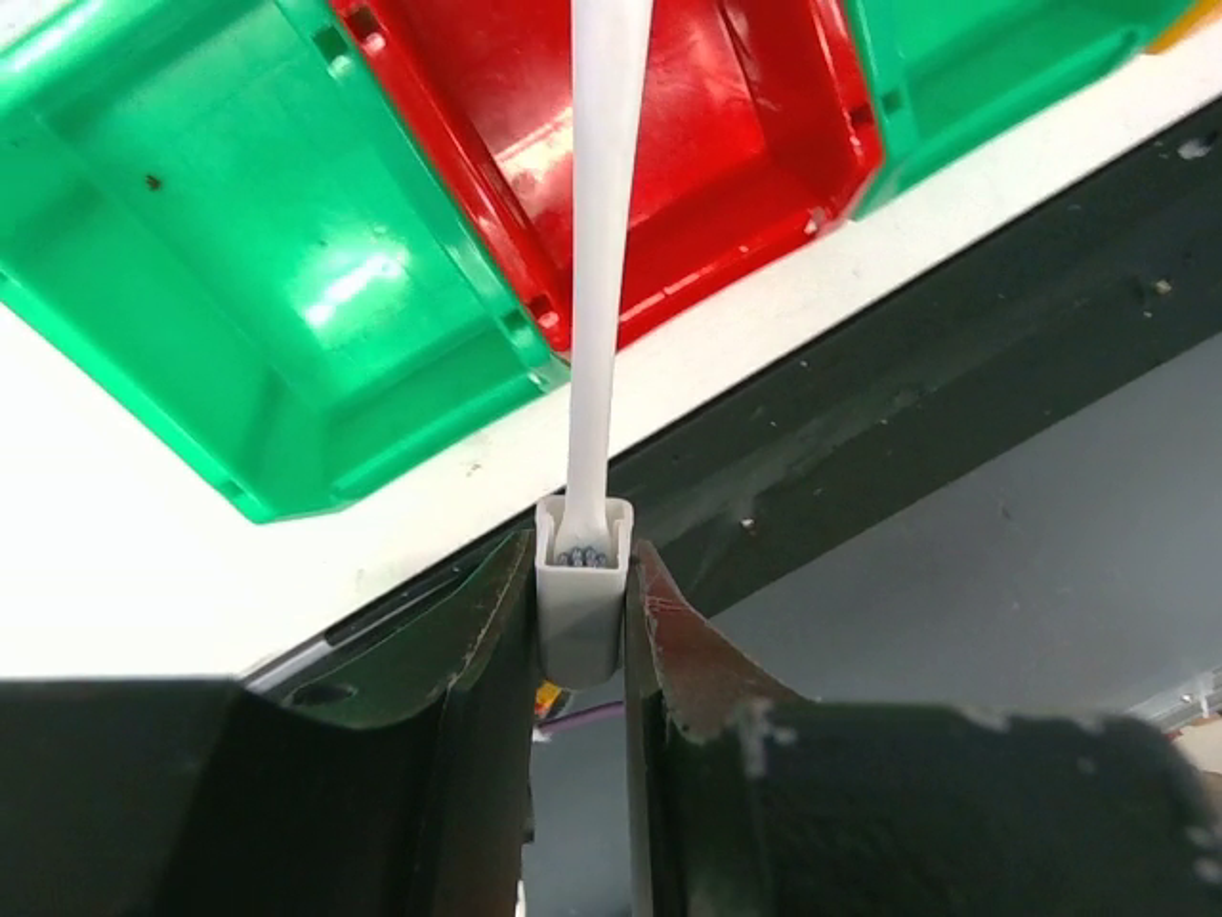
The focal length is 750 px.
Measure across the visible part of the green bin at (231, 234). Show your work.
True size ≈ 11.7 cm
Opposite edges: (58, 347), (399, 124)
Apparent size = √((399 − 58)² + (347 − 124)²) = 407 px
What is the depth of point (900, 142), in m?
0.23
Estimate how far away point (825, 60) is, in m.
0.21
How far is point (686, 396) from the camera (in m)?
0.36
